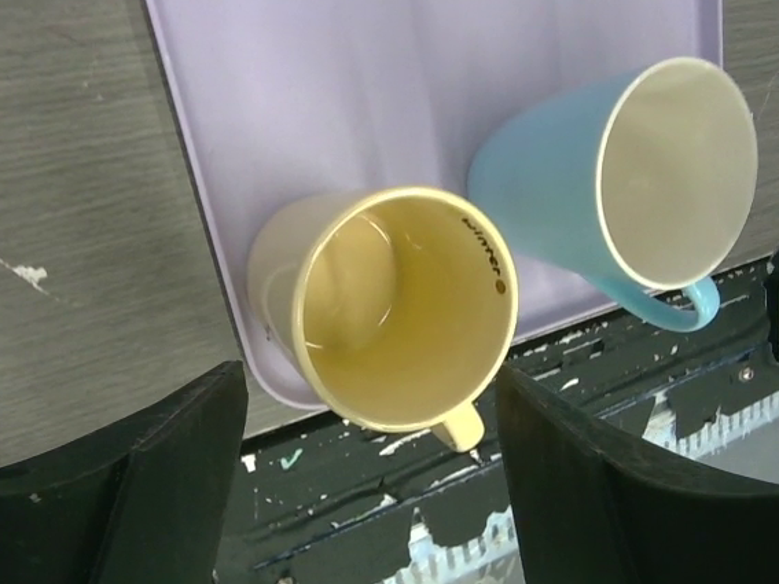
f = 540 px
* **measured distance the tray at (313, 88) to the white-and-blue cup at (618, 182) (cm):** 15
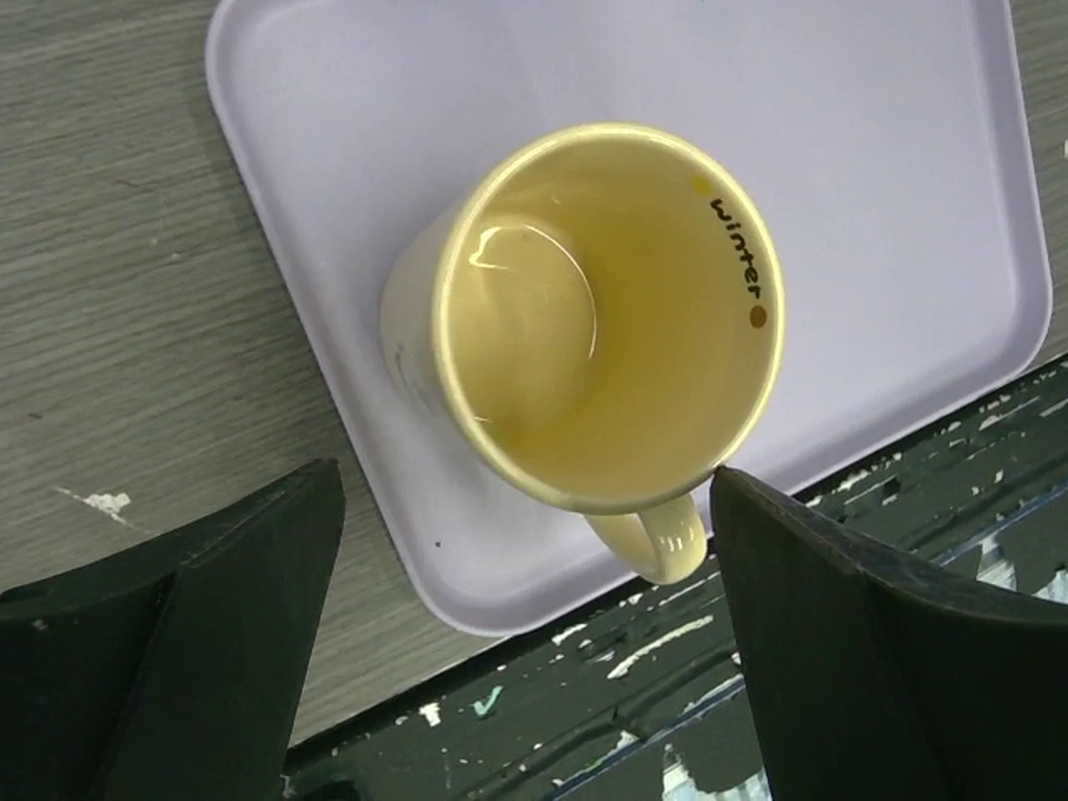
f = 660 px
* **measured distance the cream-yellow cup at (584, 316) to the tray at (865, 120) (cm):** 15
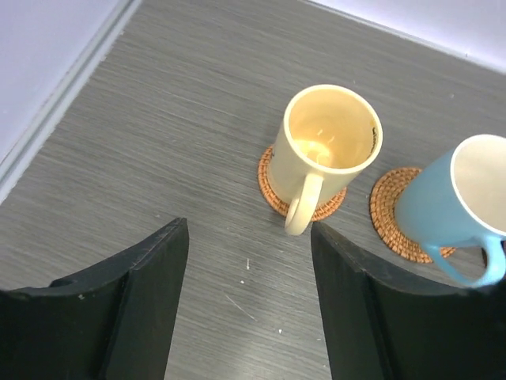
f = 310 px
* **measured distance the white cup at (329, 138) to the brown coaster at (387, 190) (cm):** 9
